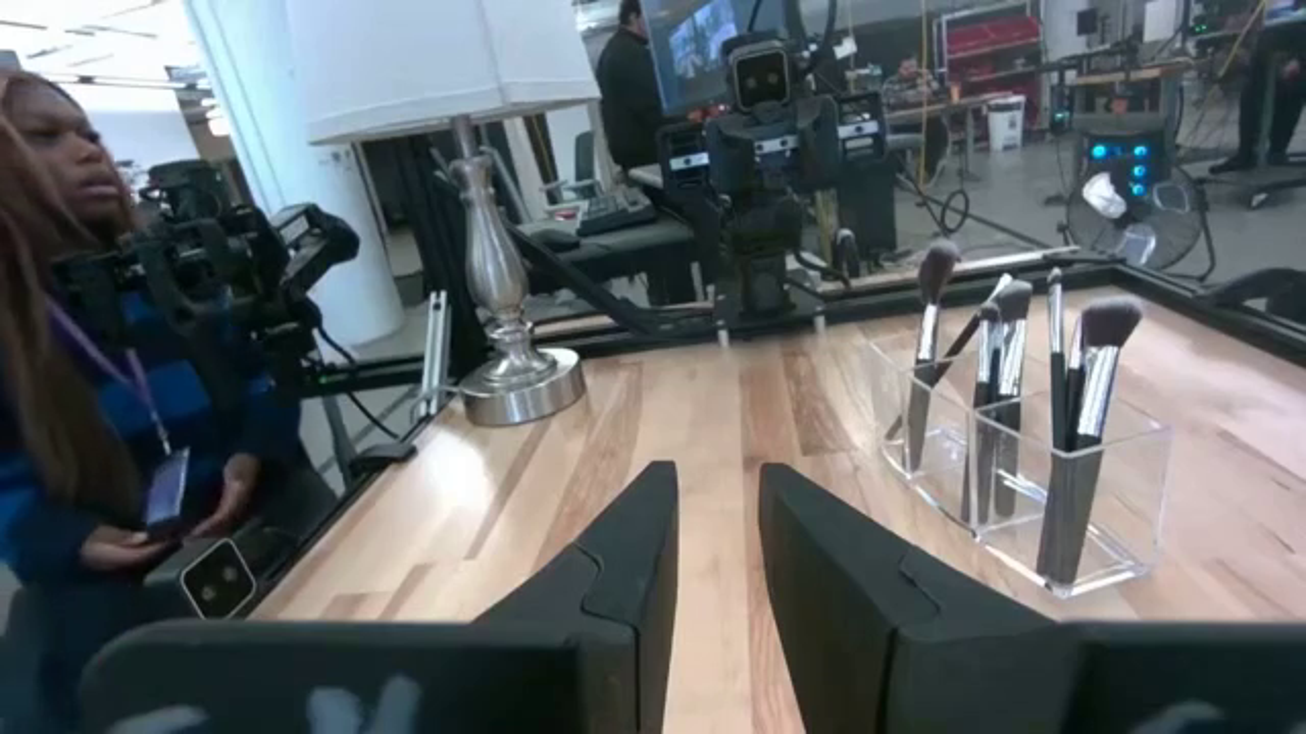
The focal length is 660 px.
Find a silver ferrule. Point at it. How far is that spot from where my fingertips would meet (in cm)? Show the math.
Where the fingertips would meet: at (719, 481), depth ~ 10.9 cm
Silver ferrule: at (1104, 355), depth ~ 31.7 cm
Forward = object depth - fingertip depth = 31.7 - 10.9 = 20.8 cm
Right of the fingertips ~ 20.7 cm
Down from the fingertips ~ -2.5 cm
Straight-line distance = sqrt(forward**2 + right**2 + down**2) = sqrt(20.8**2 + 20.7**2 + (-2.5)**2) = 29.5 cm
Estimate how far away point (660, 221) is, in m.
1.24
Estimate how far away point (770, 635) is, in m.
0.32
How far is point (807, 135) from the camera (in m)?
0.52
